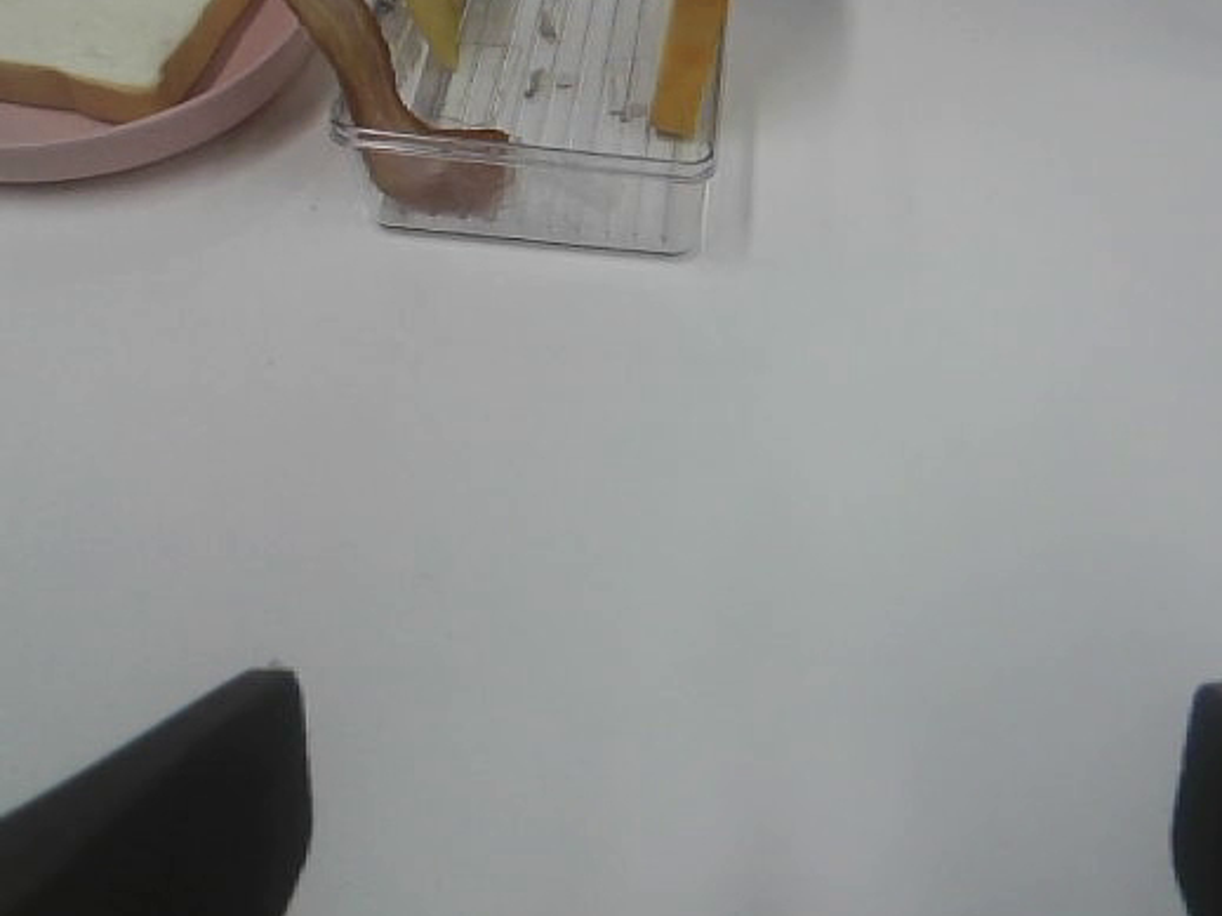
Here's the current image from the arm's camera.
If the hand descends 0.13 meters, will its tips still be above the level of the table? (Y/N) Y
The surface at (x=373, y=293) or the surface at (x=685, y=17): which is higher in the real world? the surface at (x=685, y=17)
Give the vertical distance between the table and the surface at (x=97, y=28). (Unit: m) 0.027 meters
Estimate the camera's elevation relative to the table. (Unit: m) 0.330 meters
